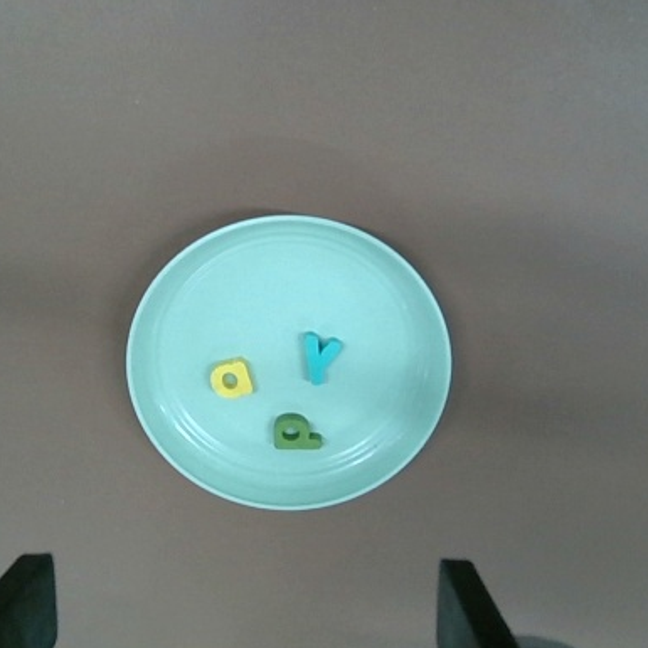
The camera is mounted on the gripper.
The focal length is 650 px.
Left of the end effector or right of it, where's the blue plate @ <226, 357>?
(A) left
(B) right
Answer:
A
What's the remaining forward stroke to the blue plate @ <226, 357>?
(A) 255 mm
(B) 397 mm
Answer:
A
